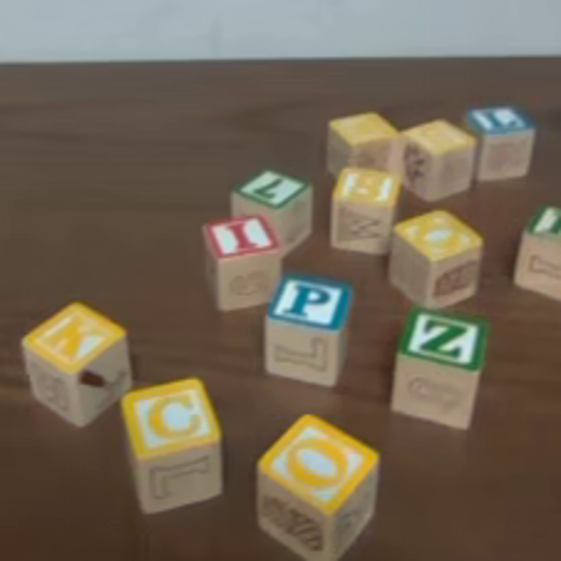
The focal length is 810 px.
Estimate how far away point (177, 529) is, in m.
0.275
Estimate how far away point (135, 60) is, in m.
0.628
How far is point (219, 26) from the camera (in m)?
0.612
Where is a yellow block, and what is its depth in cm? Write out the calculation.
Pixel: (70, 338)
Opposite edges: (47, 358), (99, 316)
Apparent size = sqrt((99 - 47)^2 + (358 - 316)^2) = 67 px
Physical size: about 2.6 cm
Distance = focal length * physical size / apparent size = 810 * 2.6 / 67 = 31.4 cm
